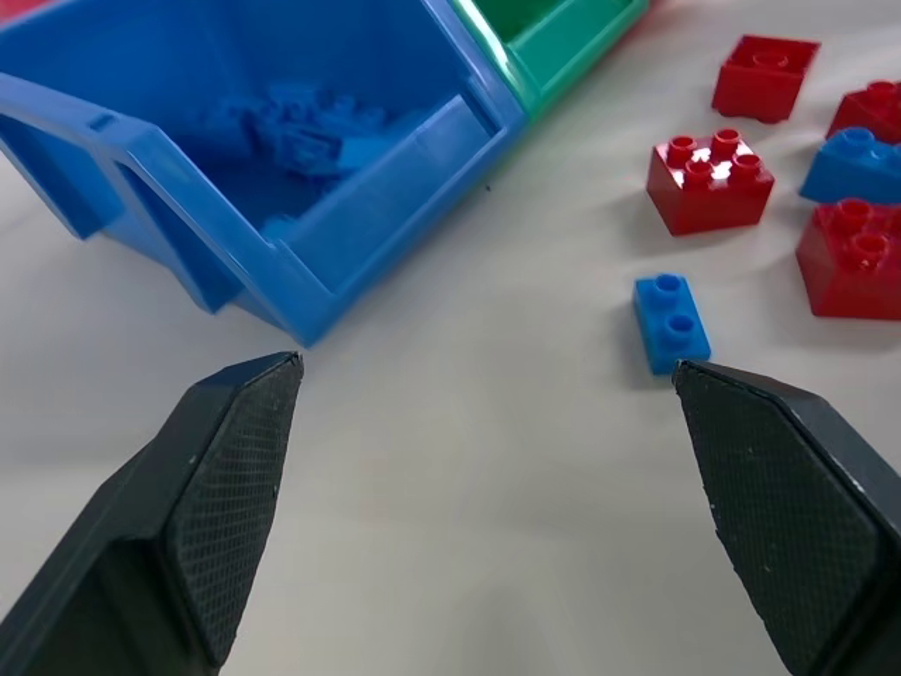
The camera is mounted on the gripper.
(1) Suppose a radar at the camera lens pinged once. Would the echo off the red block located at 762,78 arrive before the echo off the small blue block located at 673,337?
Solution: no
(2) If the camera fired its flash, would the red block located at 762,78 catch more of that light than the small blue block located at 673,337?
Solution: no
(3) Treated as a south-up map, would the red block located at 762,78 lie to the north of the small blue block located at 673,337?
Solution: no
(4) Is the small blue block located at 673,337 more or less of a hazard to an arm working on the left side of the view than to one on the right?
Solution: less
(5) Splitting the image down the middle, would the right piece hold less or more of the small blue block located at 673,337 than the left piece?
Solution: more
